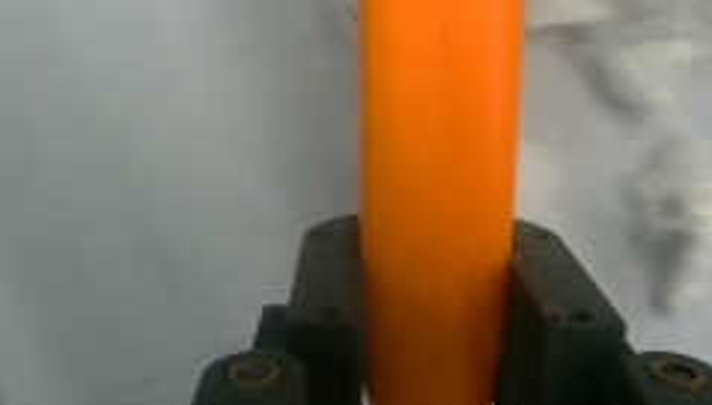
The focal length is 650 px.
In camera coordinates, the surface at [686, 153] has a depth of 18 centimetres.
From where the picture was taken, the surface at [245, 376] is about 7 centimetres away.
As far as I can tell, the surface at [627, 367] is 7 centimetres from the camera.
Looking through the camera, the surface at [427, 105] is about 8 centimetres away.
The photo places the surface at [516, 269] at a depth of 9 centimetres.
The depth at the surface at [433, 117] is 8 centimetres.
